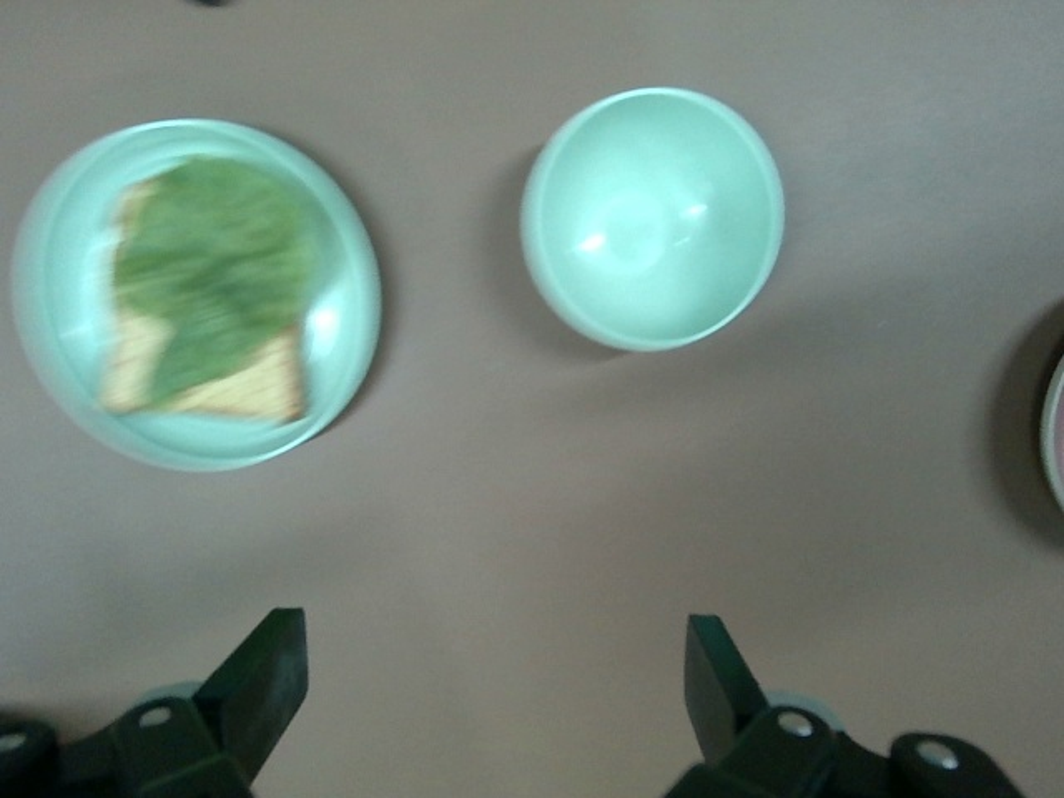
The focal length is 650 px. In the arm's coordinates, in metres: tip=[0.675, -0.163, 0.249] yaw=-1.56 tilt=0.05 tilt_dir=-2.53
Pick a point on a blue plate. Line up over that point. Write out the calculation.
Blue plate: at (68, 236)
Spot straight below the gripper: (510, 451)
Error right in the picture: about -0.257 m
Error up in the picture: about 0.138 m
Picture right, in the arm's axes = (cos(yaw), sin(yaw)) = (cos(-1.56), sin(-1.56)) = (0.011, -1.000)
Picture up, in the arm's axes = (-sin(yaw), cos(yaw)) = (1.000, 0.011)
Move = error right * picture right + error up * picture up = -0.257 * (0.011, -1.000) + 0.138 * (1.000, 0.011) = (0.135, 0.259) m
Target = tip + move = (0.675, -0.163) + (0.135, 0.259) = (0.810, 0.096) m
Length of the move = sqrt(0.135^2 + 0.259^2) = 0.292 m
Lined up before the move (within 0.02 m)? 0.292 >= 0.02, so no
